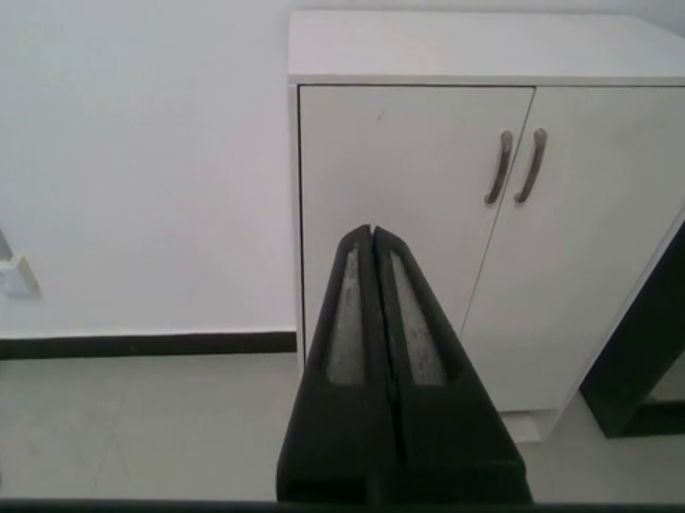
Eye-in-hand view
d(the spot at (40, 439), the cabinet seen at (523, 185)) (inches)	38.4
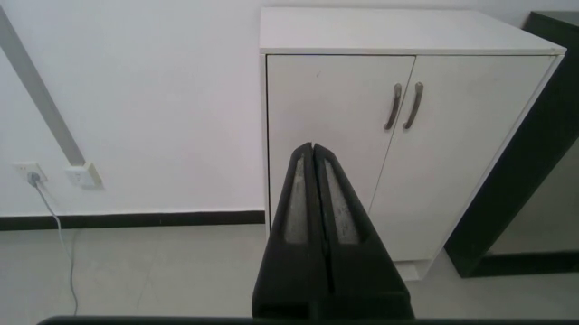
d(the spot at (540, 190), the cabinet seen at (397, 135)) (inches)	16.1
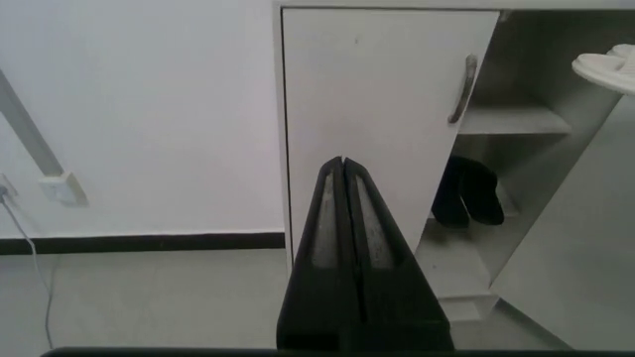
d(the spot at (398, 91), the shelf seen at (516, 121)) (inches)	10.2
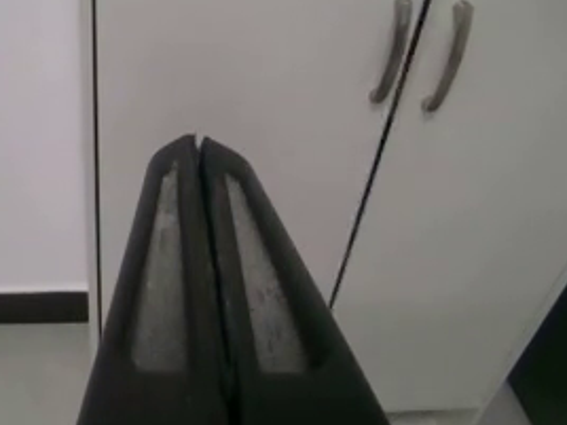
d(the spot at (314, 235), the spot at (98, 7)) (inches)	11.6
